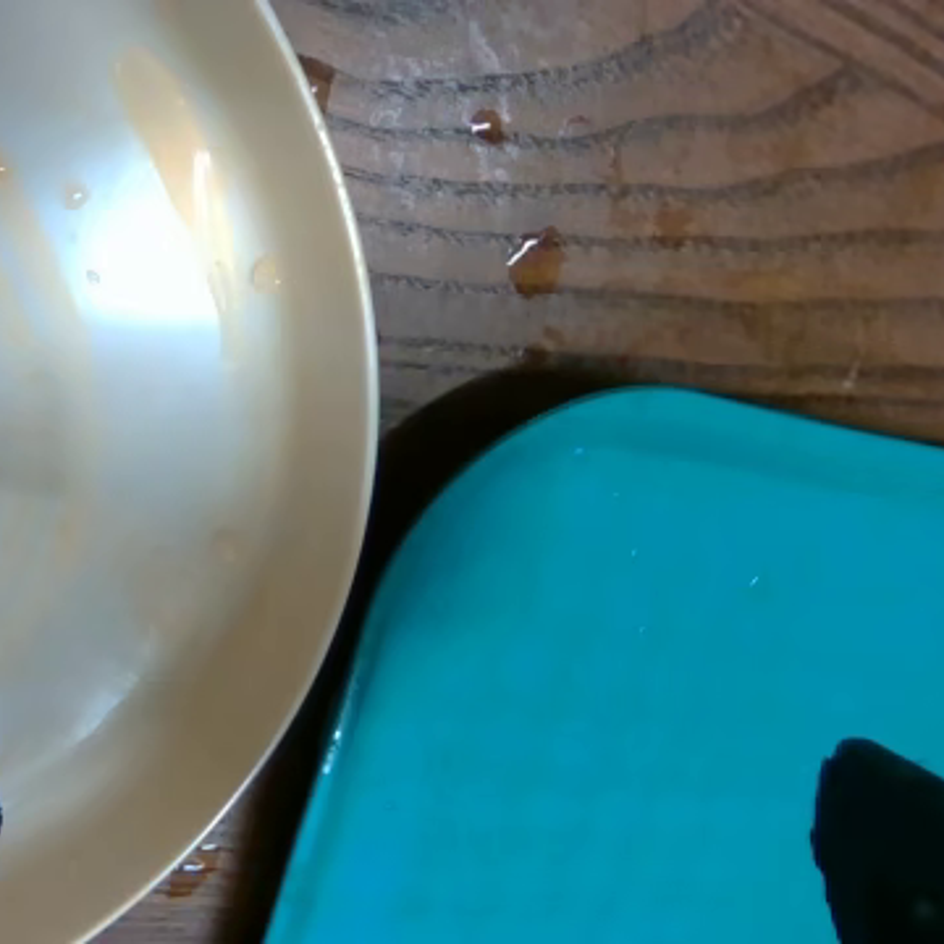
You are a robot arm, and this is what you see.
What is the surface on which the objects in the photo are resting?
The objects are resting on a brown wooden surface with visible grain.

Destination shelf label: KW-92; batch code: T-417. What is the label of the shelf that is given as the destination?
The destination shelf label is KW-92.

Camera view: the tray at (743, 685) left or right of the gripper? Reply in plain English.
Relative to the gripper, the tray at (743, 685) is on the right.

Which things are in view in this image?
In view are a shiny cream-coloured round dish, a turquoise tray-like object with rounded corners, a wooden surface, drops of liquid and a dark shape at the lower right edge.

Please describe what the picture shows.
The picture shows a close view from above of a glossy pale round dish beside a turquoise object with rounded corners on a wooden surface dotted with drops of liquid.

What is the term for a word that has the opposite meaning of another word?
A word with the opposite meaning of another word is called an antonym.

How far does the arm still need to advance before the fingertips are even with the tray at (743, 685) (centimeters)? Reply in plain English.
Depth-wise, along the approach, the tray at (743, 685) lies in front of the fingers by 8.4 cm.

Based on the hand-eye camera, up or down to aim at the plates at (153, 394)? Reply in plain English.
The gripper, to aim squarely at the plates at (153, 394), must move in the image up.

